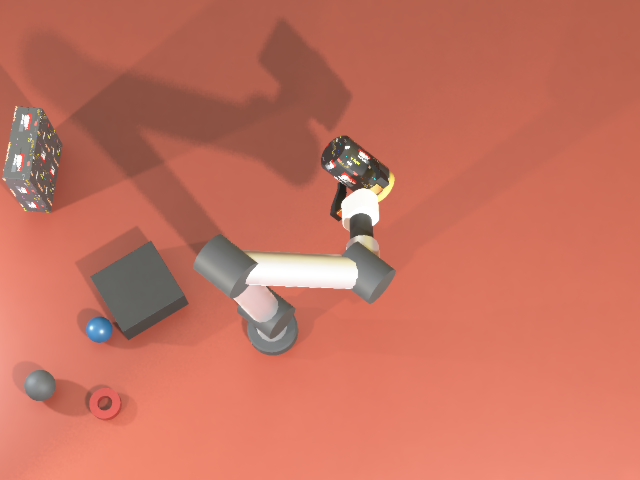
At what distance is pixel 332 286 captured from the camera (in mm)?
3158

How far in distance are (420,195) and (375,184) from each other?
0.422 metres

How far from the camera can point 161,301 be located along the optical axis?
361.2cm

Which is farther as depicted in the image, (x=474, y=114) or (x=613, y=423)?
(x=474, y=114)

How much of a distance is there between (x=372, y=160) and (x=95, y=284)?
690 mm

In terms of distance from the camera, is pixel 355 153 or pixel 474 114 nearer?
pixel 355 153

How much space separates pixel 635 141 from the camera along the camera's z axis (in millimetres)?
3728

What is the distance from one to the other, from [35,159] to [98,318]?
36.4 cm

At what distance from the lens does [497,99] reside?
12.411ft

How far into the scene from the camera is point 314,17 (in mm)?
3879

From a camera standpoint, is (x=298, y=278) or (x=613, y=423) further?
(x=613, y=423)

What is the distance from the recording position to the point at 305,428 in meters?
3.570

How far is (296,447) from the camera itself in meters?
3.558

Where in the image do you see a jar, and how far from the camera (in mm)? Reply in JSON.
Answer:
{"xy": [353, 165], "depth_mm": 3359}

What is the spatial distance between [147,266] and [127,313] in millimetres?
111

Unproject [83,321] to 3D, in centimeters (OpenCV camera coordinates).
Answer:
(-51.3, 17.7, 368.1)

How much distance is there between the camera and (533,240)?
144.49 inches

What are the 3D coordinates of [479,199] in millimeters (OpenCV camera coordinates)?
(348, -88, 3709)
